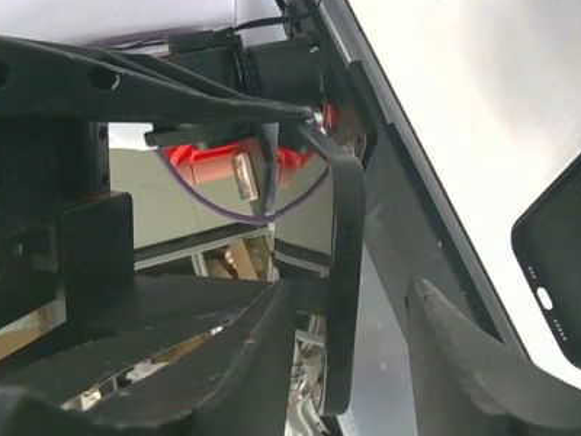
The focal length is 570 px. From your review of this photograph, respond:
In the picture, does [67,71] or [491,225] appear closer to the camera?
[67,71]

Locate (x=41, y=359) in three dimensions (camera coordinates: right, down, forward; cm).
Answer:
(-7.8, 4.5, 18.7)

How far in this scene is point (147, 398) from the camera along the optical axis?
0.08 metres

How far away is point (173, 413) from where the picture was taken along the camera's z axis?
68mm

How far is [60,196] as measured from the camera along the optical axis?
0.21 metres

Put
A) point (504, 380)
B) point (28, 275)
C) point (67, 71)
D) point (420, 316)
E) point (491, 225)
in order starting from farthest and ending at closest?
point (491, 225) → point (28, 275) → point (67, 71) → point (420, 316) → point (504, 380)

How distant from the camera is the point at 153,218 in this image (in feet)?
9.17

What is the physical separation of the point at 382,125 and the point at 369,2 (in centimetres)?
8.6

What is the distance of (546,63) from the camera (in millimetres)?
228

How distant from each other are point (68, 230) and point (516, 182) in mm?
201

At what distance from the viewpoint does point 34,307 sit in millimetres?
212

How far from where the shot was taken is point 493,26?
0.26 meters

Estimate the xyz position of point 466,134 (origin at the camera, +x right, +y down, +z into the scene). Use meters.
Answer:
(0.097, -0.046, 0.304)

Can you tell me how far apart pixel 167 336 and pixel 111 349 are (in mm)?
20

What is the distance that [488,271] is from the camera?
320 mm

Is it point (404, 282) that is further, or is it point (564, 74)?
point (404, 282)

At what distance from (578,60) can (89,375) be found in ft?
0.70

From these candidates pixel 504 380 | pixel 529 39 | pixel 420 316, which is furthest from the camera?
pixel 529 39

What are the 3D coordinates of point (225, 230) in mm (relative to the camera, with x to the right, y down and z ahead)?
(-314, 62, 2888)

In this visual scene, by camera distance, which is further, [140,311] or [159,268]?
[159,268]

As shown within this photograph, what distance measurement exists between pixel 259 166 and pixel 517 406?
0.78 m

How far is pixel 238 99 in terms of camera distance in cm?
23.1

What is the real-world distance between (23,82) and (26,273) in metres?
0.07
